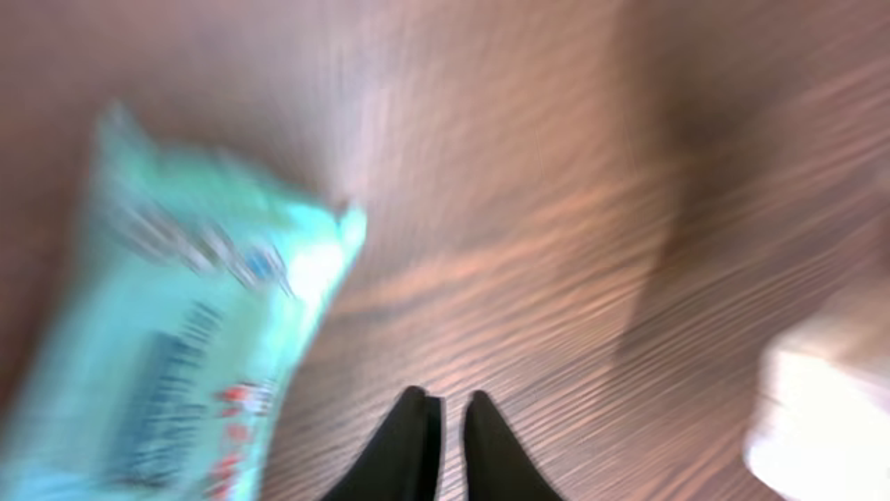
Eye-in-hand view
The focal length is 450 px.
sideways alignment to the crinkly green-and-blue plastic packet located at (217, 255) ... left 7 cm
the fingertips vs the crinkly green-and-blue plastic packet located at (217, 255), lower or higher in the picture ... lower
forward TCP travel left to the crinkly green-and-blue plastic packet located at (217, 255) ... 5 cm
